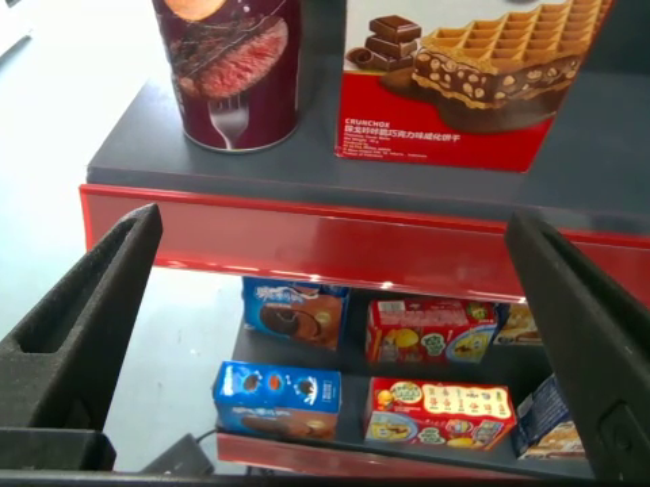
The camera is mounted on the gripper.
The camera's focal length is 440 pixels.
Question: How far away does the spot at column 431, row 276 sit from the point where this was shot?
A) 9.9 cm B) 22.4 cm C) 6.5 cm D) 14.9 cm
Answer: B)

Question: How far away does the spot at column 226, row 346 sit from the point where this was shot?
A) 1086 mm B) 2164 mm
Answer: A)

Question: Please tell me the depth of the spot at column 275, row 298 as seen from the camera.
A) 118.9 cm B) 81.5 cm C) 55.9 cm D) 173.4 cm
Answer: C)

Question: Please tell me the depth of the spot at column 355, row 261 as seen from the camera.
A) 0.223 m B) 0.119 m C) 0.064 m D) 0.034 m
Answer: A)

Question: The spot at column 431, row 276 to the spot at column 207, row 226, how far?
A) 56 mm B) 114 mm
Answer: B)

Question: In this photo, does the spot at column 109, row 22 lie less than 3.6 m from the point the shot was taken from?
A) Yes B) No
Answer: A)

